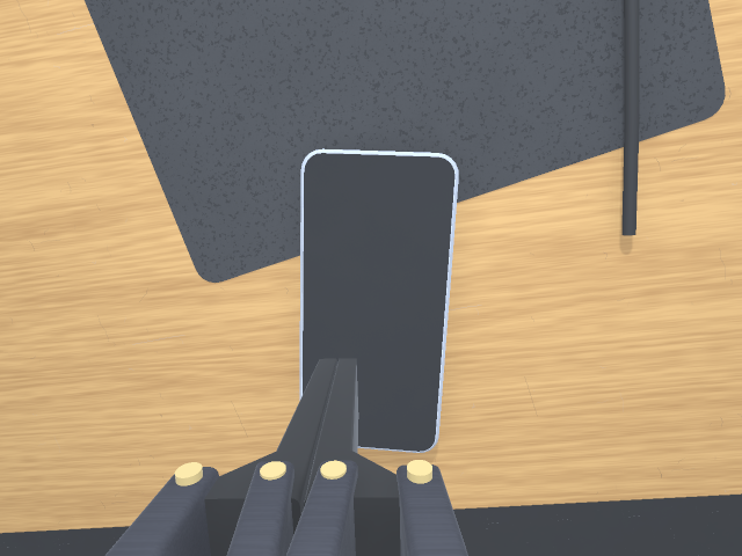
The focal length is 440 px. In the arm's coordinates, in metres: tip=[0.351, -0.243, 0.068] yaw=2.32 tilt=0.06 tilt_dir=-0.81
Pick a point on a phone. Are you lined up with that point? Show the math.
Phone: pixel (379, 284)
Where the gripper would land: (365, 310)
Offset right in the picture ~ 0.007 m
Offset up in the picture ~ 0.014 m
Picture right, in the arm's axes = (cos(yaw), sin(yaw)) = (cos(2.32), sin(2.32)) = (-0.681, 0.732)
Picture up, in the arm's axes = (-sin(yaw), cos(yaw)) = (-0.732, -0.681)
Move = offset right * picture right + offset up * picture up = 0.007 * (-0.681, 0.732) + 0.014 * (-0.732, -0.681) = (-0.015, -0.004) m
Goal = tip + move = (0.351, -0.243) + (-0.015, -0.004) = (0.336, -0.247) m
Length of the move = sqrt((-0.015)**2 + (-0.004)**2) = 0.016 m
Lined up (within 0.02 m)? 0.016 < 0.02, so yes
